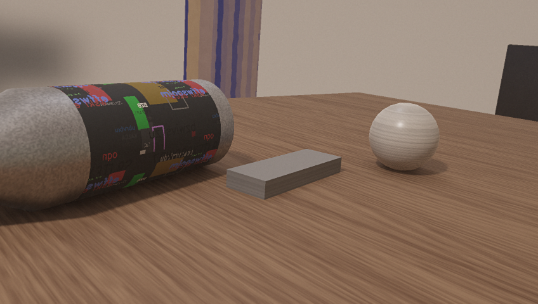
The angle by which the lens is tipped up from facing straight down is 76 deg.
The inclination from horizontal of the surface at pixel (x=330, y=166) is 90 deg.
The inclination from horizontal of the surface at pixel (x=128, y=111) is 51 deg.
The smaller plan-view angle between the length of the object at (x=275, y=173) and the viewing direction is 37 deg.
